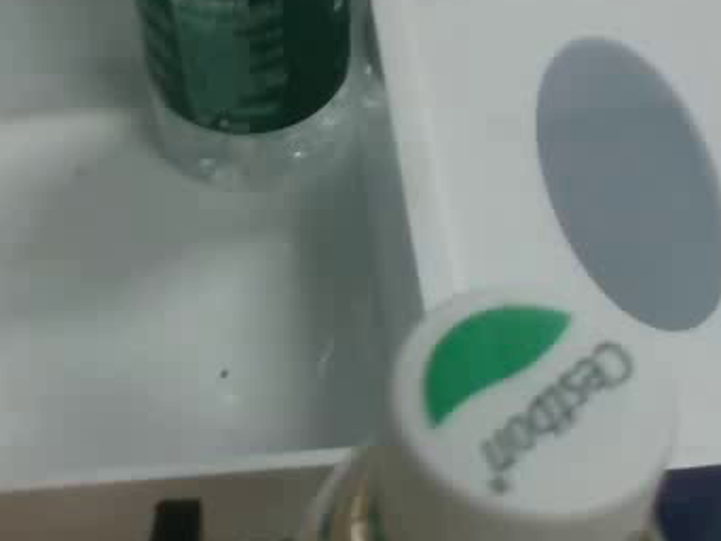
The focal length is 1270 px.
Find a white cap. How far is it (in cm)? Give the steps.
Pixel: (531, 406)
Endpoints: (391, 425), (659, 475)
Size in the image = √((659 - 391)² + (475 - 425)²) = 273 px
Physical size ≈ 2.9 cm
Depth = focal length × physical size / size in the image = 1270 × 2.9 / 273 = 13.5 cm
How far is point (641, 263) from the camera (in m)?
0.293
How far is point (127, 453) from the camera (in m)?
0.353
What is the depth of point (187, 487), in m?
0.267
